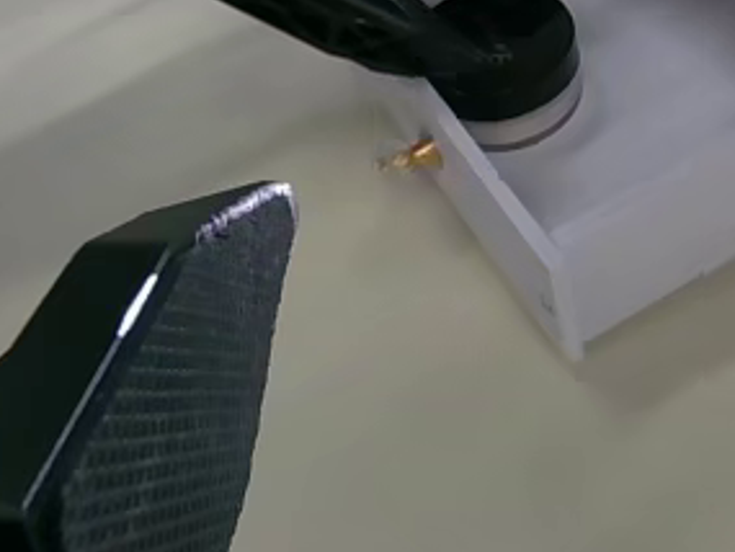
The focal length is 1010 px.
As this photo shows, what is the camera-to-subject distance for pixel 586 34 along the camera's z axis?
347 mm

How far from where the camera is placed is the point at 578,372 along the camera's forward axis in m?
0.277

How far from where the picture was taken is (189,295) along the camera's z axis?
3.08 inches

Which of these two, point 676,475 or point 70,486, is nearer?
point 70,486

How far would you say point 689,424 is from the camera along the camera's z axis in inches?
10.23

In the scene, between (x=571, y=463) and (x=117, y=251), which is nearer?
(x=117, y=251)

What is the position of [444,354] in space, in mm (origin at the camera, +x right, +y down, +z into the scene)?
(22, 22, 289)

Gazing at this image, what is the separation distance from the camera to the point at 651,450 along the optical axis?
0.259 meters

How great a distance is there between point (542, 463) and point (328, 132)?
5.64 inches

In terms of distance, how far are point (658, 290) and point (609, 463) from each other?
0.050m

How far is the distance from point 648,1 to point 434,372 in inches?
6.33

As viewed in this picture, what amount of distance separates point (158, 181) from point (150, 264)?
0.936 feet

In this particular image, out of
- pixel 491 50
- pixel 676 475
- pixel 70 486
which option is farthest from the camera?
pixel 491 50

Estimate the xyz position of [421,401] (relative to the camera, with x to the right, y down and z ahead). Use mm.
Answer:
(15, 33, 282)

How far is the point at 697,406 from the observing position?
0.262 meters

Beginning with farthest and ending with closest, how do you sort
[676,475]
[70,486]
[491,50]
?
[491,50], [676,475], [70,486]

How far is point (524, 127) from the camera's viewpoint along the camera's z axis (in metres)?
0.318

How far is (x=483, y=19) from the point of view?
322 millimetres

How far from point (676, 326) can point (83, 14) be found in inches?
11.00

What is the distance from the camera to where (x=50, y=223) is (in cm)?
35.5

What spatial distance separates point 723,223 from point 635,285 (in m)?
0.030

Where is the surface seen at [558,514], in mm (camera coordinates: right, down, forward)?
(47, 59, 255)
